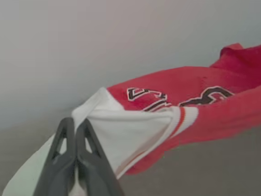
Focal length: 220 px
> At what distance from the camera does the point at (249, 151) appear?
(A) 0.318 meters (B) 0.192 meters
(A) 0.318 meters
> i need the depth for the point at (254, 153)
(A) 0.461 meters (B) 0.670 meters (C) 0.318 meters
(C) 0.318 meters
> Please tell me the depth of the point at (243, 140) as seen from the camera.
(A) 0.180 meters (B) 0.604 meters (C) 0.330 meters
(C) 0.330 meters
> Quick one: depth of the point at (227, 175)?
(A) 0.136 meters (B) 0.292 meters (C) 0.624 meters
(B) 0.292 meters
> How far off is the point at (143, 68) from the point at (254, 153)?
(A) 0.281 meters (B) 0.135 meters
(A) 0.281 meters
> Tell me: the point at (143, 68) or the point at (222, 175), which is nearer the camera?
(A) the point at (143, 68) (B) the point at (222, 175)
(B) the point at (222, 175)
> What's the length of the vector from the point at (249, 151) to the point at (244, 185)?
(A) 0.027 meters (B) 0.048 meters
(B) 0.048 meters
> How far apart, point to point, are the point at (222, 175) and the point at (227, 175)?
0.007 meters.
